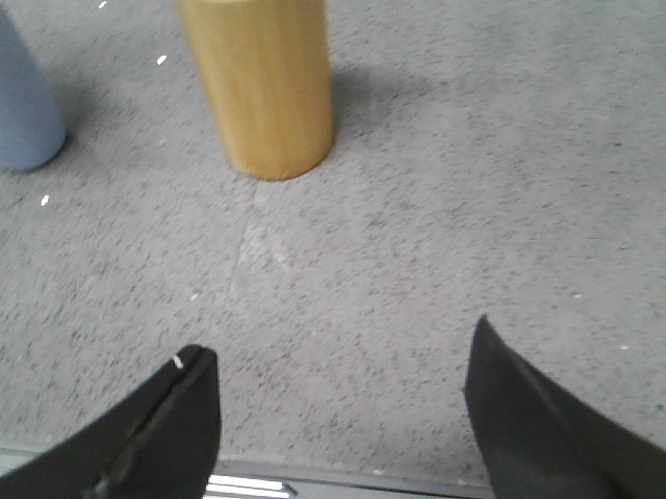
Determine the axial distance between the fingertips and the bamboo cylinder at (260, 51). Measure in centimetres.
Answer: Estimated 18.1 cm.
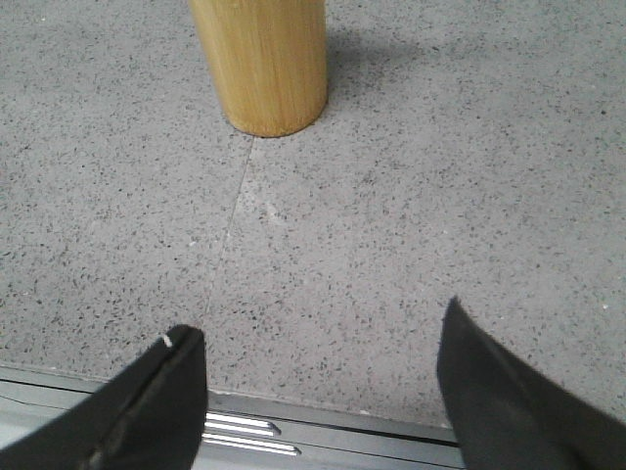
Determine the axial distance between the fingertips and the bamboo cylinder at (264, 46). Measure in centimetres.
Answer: Estimated 19.4 cm.
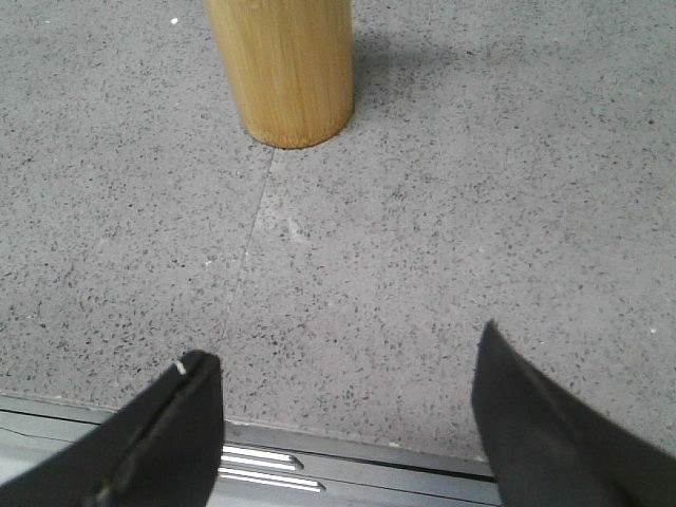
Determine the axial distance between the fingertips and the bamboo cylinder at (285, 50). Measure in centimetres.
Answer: Estimated 19.4 cm.
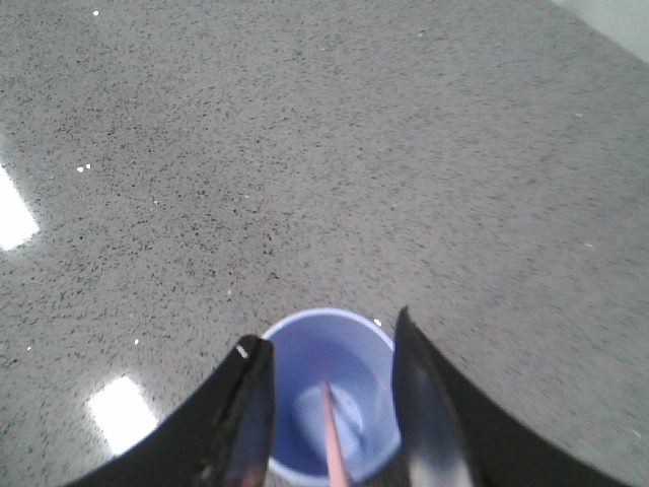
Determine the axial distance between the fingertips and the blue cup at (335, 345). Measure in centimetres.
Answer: Estimated 13.5 cm.
